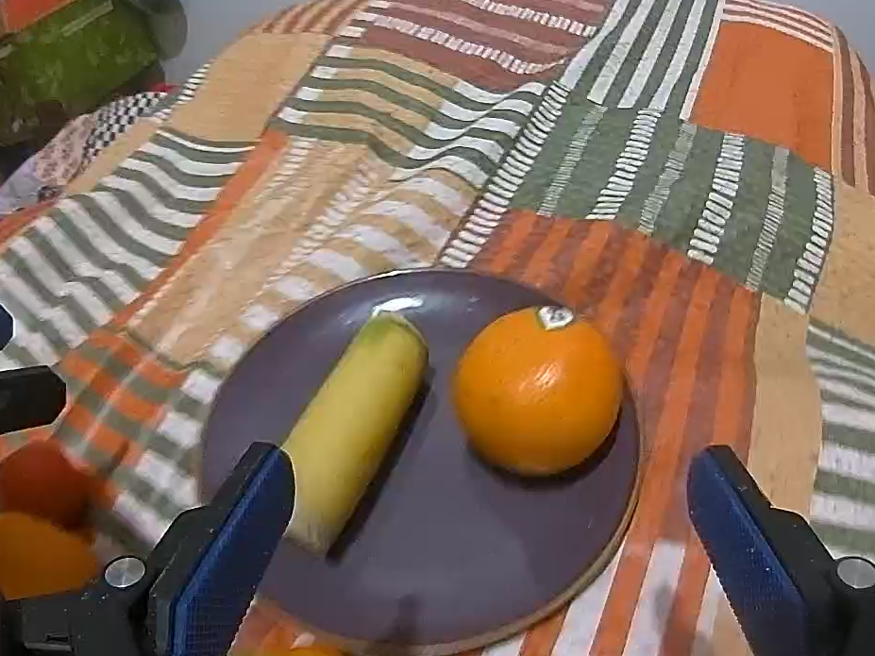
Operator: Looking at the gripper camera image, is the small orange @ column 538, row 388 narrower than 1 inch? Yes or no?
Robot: No
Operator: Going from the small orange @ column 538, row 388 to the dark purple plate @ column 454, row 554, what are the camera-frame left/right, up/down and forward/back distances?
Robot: Left by 1.2 inches, down by 2.6 inches and forward by 0.0 inches
